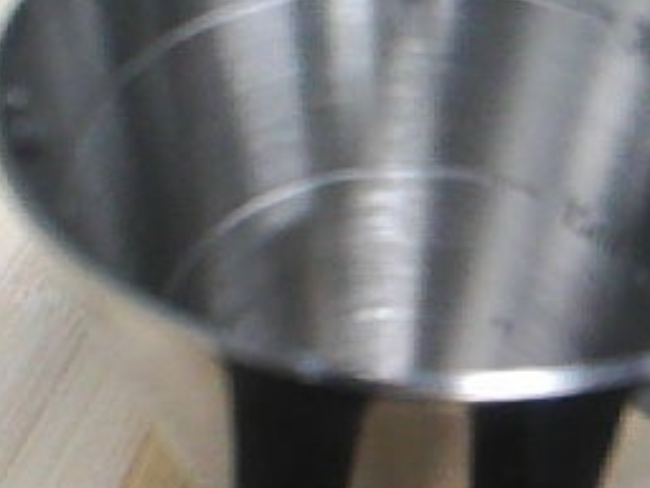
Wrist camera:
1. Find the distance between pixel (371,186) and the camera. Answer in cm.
12.7 centimeters
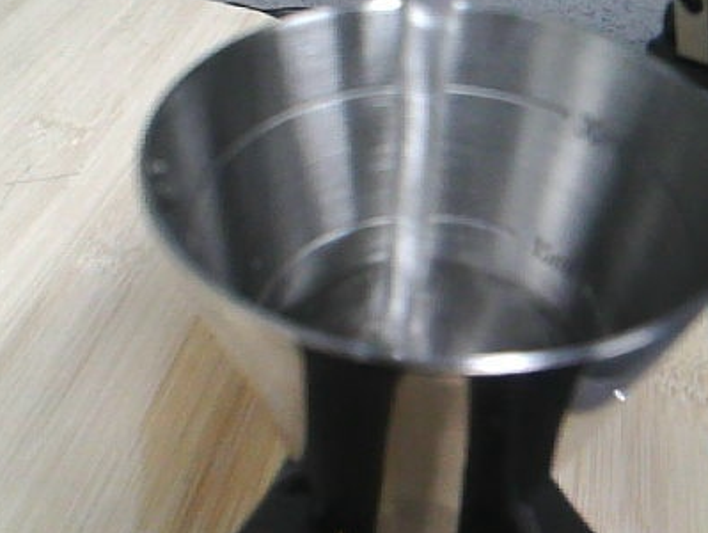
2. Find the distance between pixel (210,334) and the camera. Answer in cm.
23.4 centimeters
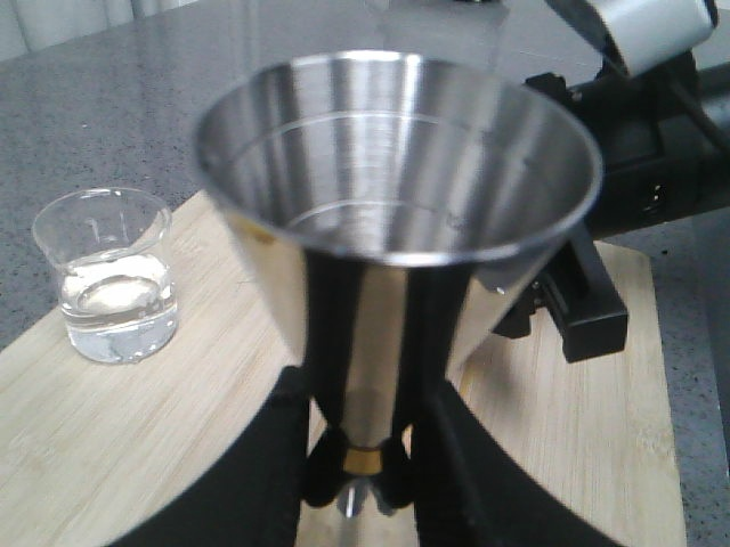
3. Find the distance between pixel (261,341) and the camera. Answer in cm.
26.0 centimeters
